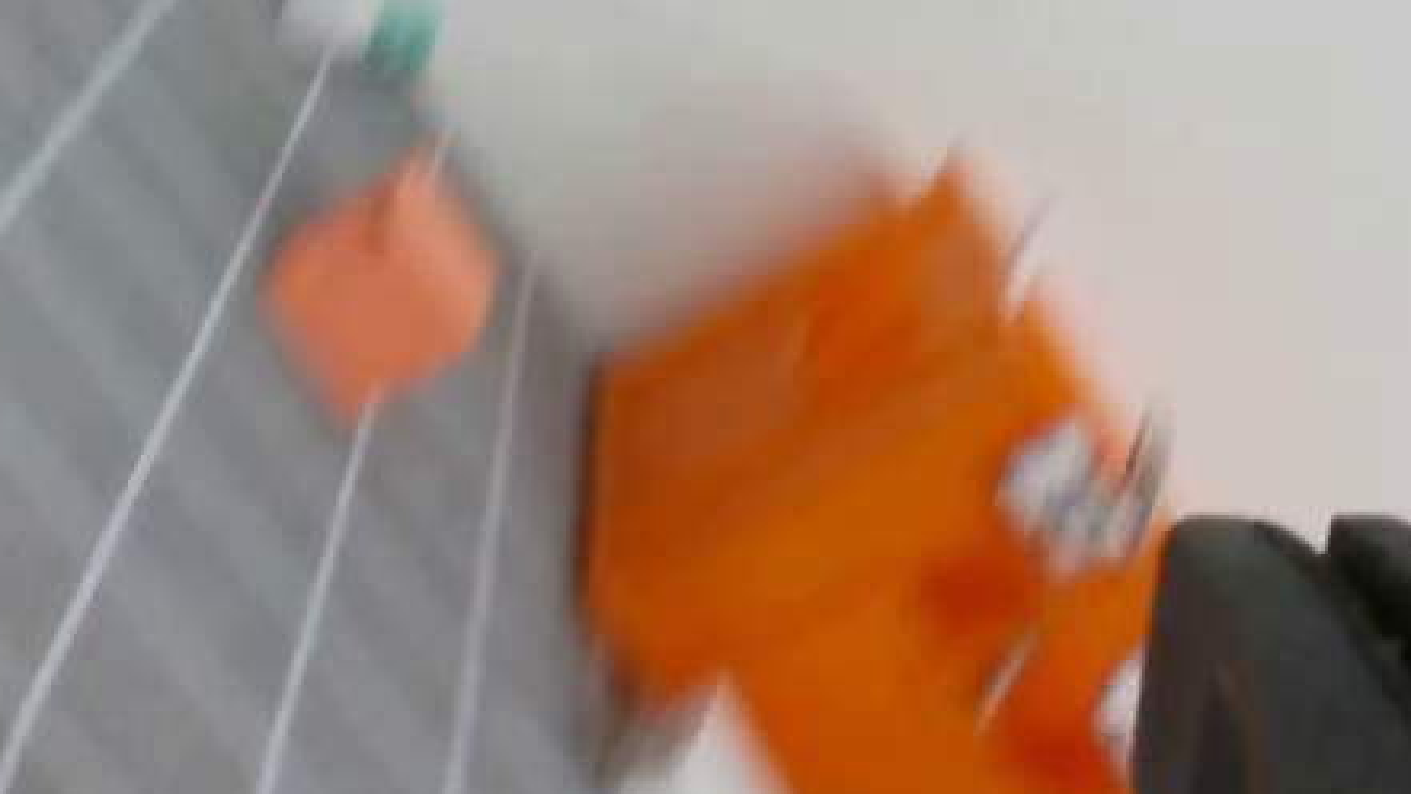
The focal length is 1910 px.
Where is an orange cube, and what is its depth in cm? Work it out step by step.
Pixel: (382, 289)
Endpoints: (292, 351), (475, 228)
Size in pixels = sqrt((475 - 292)^2 + (351 - 228)^2) = 220 px
Real size: about 5.4 cm
Depth = focal length * real size / size in pixels = 1910 * 5.4 / 220 = 46.9 cm
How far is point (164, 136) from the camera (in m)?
0.438
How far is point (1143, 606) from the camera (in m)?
0.486
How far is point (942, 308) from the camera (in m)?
0.525
